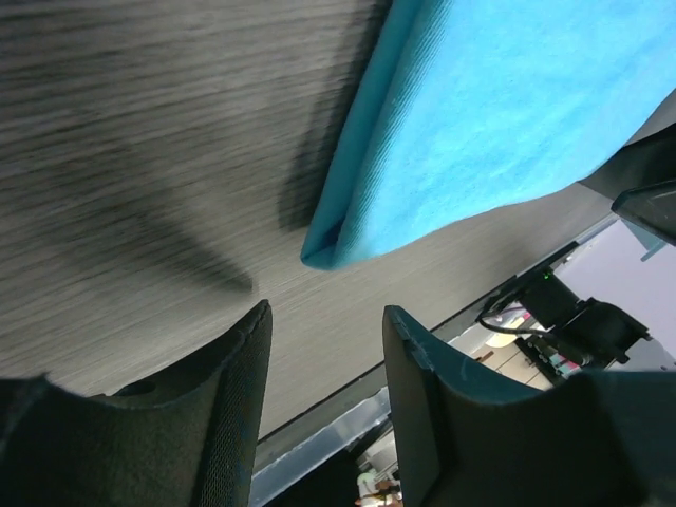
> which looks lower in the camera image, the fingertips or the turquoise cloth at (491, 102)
The fingertips
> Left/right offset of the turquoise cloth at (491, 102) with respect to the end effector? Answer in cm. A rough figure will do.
5 centimetres right
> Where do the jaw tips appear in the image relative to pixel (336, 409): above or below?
Above
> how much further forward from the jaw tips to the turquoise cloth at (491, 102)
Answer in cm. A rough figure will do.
About 3 centimetres
